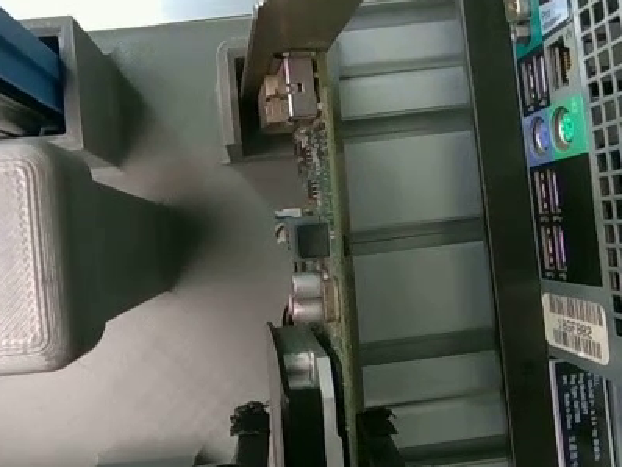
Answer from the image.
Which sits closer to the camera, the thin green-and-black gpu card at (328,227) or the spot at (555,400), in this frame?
the thin green-and-black gpu card at (328,227)
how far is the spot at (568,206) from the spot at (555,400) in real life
approx. 6.8 cm
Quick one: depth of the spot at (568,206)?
approx. 18.4 cm
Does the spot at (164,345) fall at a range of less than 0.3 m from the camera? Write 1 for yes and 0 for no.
1
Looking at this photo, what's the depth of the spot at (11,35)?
approx. 13.8 cm
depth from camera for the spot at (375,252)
approx. 22.2 cm
